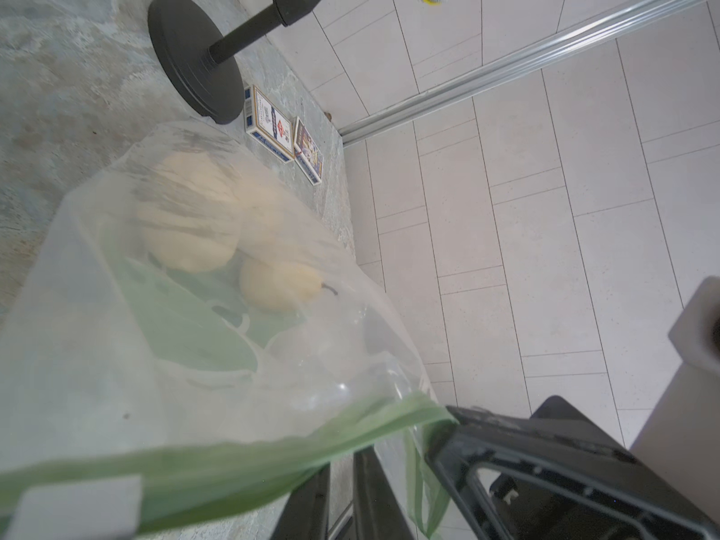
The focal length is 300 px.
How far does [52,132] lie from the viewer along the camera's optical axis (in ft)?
0.627

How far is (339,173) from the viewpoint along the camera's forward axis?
26.29 inches

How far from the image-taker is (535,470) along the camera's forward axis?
4.20 inches

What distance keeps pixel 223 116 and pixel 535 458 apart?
0.382 metres

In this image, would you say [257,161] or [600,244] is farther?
[600,244]

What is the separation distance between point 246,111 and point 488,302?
1.743 feet

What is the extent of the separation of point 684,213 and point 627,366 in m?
0.258

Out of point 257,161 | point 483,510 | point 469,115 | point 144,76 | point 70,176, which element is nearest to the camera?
point 483,510

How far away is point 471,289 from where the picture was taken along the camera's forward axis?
2.089 feet

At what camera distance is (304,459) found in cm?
8.6

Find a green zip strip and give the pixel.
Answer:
[212,471]

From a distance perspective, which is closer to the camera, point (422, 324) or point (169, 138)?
point (169, 138)

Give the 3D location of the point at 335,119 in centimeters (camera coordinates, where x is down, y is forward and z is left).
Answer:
(-33.3, 72.7, 6.1)

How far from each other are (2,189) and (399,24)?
582mm

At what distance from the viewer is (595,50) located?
2.016ft

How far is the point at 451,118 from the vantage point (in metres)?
0.694

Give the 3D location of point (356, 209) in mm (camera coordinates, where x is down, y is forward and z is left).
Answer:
(-136, 748, 11)

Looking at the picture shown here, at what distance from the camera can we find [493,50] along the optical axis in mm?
618
